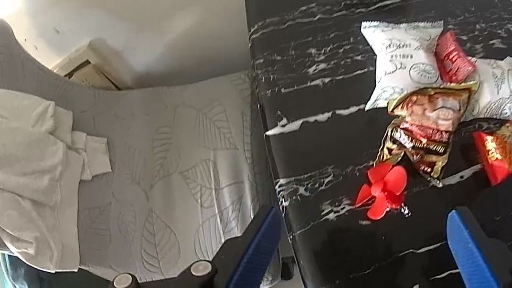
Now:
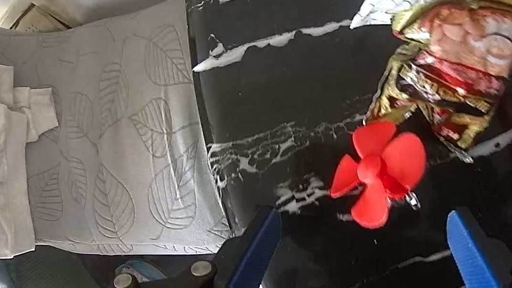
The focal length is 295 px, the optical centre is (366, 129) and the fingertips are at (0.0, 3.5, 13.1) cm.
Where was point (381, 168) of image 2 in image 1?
[383, 186]
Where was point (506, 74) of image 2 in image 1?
[451, 129]
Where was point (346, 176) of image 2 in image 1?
[364, 194]
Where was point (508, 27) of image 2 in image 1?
[450, 102]
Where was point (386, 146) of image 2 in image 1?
[386, 174]
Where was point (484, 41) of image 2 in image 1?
[435, 112]
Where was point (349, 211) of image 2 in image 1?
[366, 217]
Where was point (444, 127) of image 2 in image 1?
[421, 164]
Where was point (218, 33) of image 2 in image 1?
[282, 111]
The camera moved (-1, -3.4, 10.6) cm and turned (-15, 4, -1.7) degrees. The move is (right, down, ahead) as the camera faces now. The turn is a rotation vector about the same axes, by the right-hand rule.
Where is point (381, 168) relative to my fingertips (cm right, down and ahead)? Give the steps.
Same point in image 1: (383, 186)
Lens distortion: small
With the camera's turn undone = (383, 186) rotated by (15, -4, 1.7) degrees = (362, 108)
Disparity in y = 108 - 168 = -60 px
Pixels from centre = 108 - 129 = -21 px
Depth = (focal length · move down - pixels from centre · move ahead) / disparity = (295 · (-3.4) - (-21) · 10.6) / (-60) = (-1003 - (-222.6)) / (-60) = -780.4 / (-60) = 13.0 cm
Right of the camera = (x - centre x) · depth / focal length = (381 - 366) · 13.0 / 295 = 0.7 cm
Down from the camera = (y - centre y) · depth / focal length = (168 - 129) · 13.0 / 295 = 1.7 cm
From the fingertips = (right, down, depth) - fingertips = (0.7, 1.7, 13.0) - (0.0, 3.5, 13.1) = (0.7, -1.8, -0.1) cm
Between the fingers? maybe
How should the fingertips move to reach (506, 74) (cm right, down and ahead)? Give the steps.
Same point in image 1: (451, 129)
Lens distortion: too large to triangulate
Estimated depth ≈ 12.1 cm
Right of the camera ≈ 6.4 cm
Down from the camera ≈ -2.5 cm
From the fingertips = (right, down, depth) - fingertips = (6.4, -2.5, 12.1) - (0.0, 3.5, 13.1) = (6.4, -6.0, -1.0) cm
Between the fingers? no
